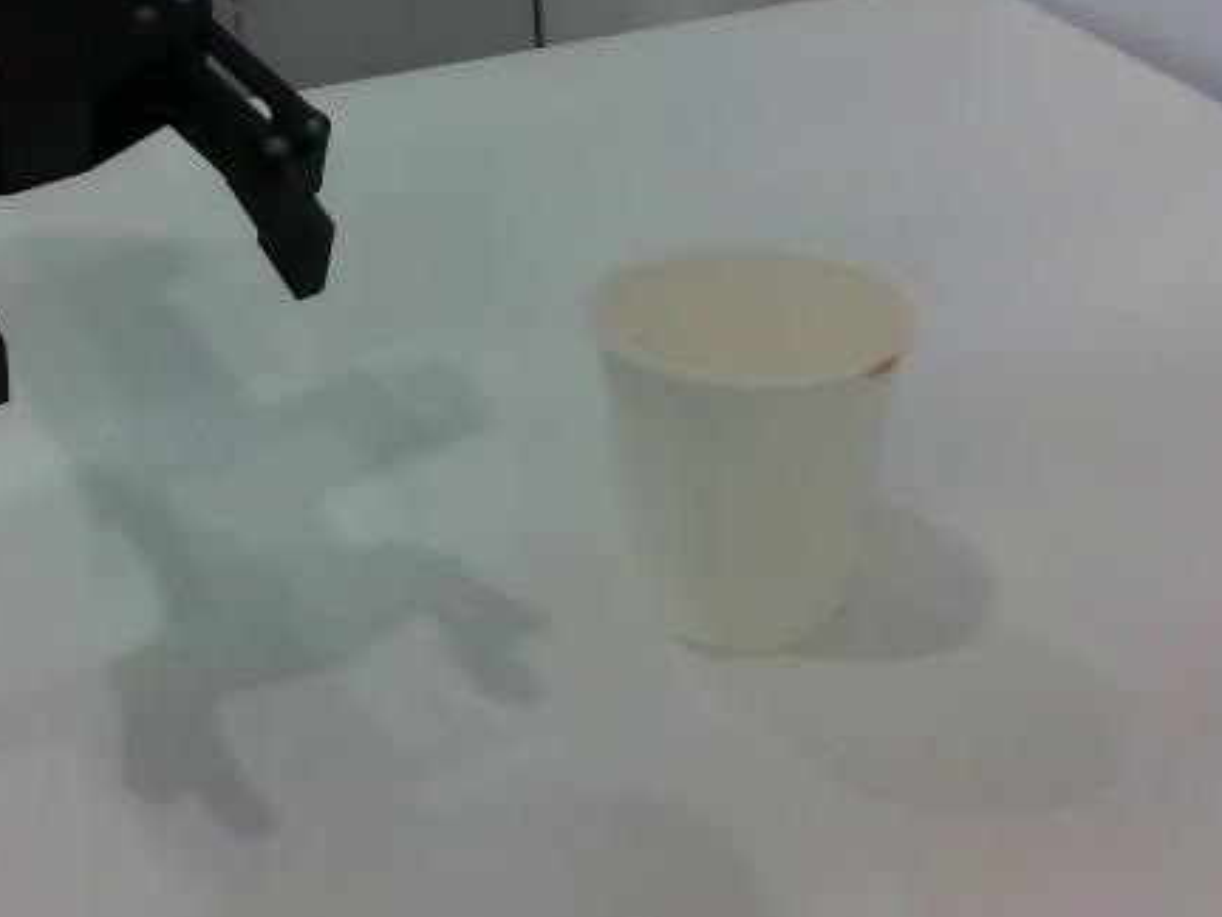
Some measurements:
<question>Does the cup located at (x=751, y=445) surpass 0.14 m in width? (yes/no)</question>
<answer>no</answer>
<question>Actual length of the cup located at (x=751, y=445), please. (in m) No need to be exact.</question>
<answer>About 0.10 m.</answer>
